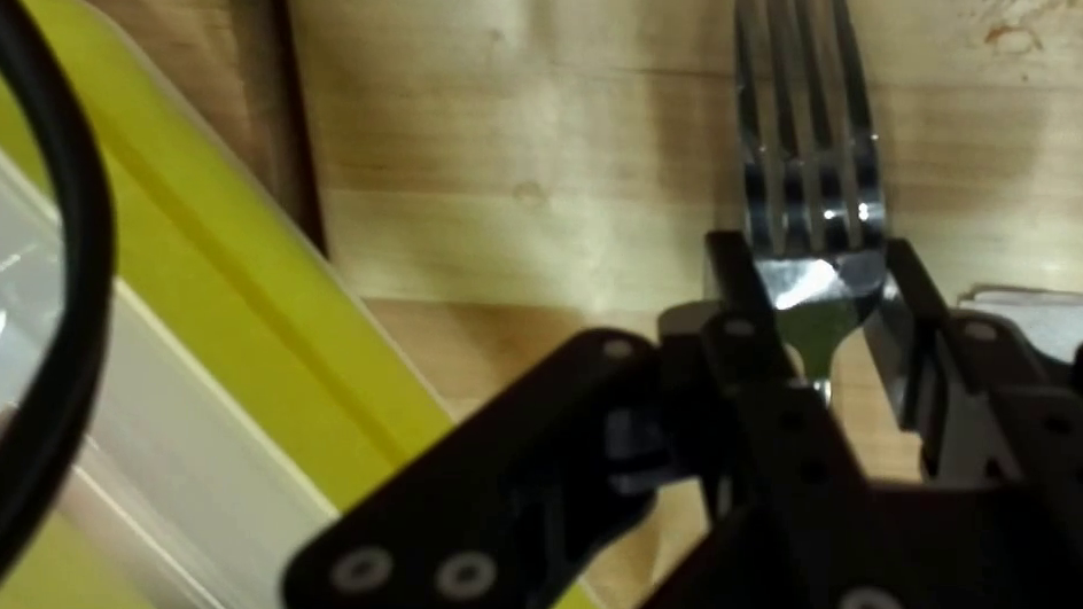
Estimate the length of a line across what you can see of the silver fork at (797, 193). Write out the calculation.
Actual size ≈ 2.6 cm
Edges: (745, 199), (880, 186)
Apparent size = sqrt((880 - 745)^2 + (199 - 186)^2) = 136 px
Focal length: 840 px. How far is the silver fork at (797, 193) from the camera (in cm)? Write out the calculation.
Depth = focal length * actual size / apparent size = 840 * 2.6 / 136 = 16.1 cm
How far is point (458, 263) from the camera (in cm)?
18.9
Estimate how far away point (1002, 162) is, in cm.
16.9
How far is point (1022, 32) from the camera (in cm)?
15.9
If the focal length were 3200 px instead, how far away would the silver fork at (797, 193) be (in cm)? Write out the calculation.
Depth = focal length * actual size / apparent size = 3200 * 2.6 / 136 = 61.2 cm
